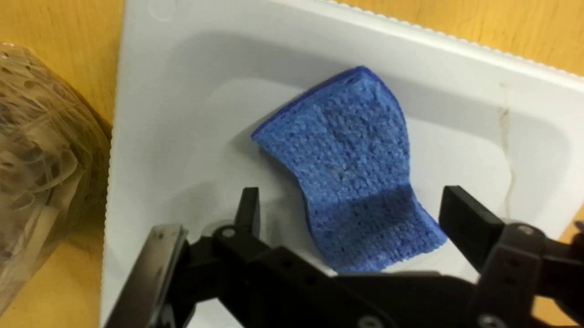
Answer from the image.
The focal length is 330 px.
Operator: Quick check: width of the blue sponge?
(A) 62 mm (B) 33 mm
Robot: A
Operator: From end to end, how long is the blue sponge?
(A) 193 mm (B) 108 mm
Robot: B
Operator: distance from camera to the blue sponge?
(A) 165 mm (B) 80 mm
Robot: A
